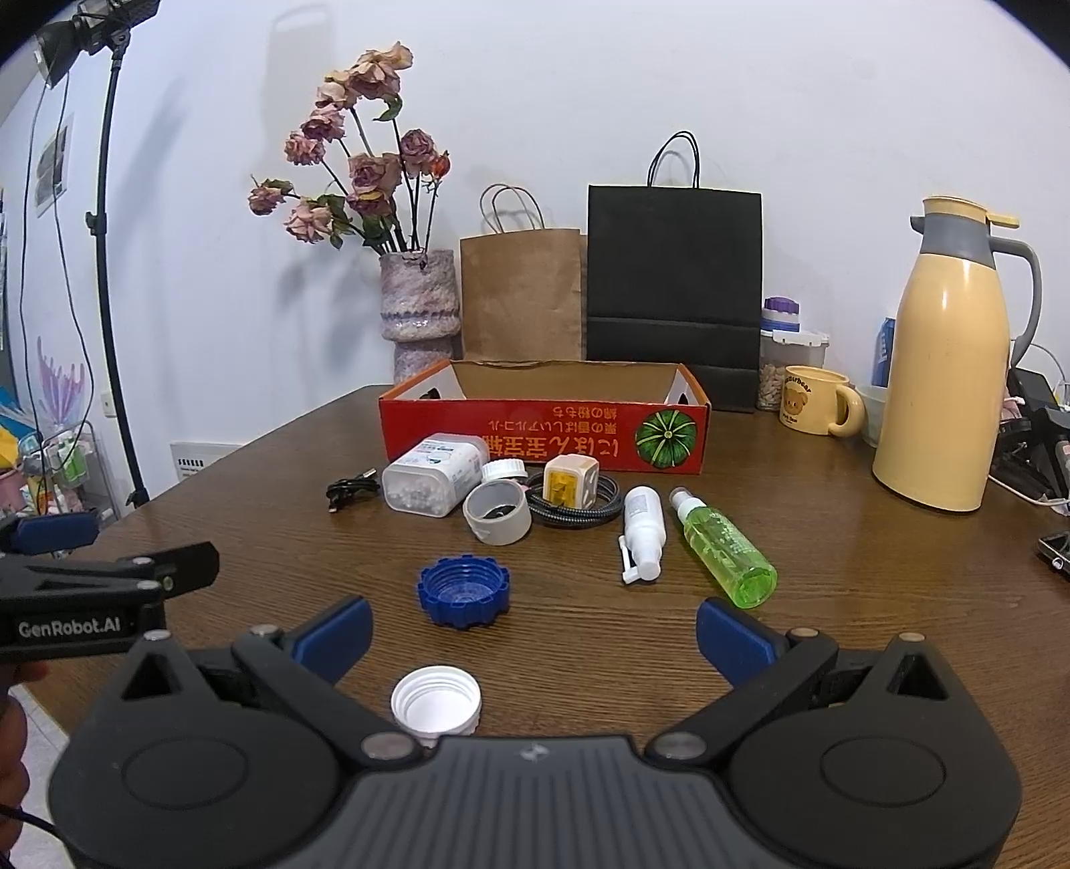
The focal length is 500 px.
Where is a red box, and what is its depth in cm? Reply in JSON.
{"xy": [544, 438], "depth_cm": 49.2}
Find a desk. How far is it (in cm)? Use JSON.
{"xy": [836, 602], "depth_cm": 28.3}
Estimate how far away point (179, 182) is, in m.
0.86
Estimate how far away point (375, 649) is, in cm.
26.2
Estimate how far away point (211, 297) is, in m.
0.97
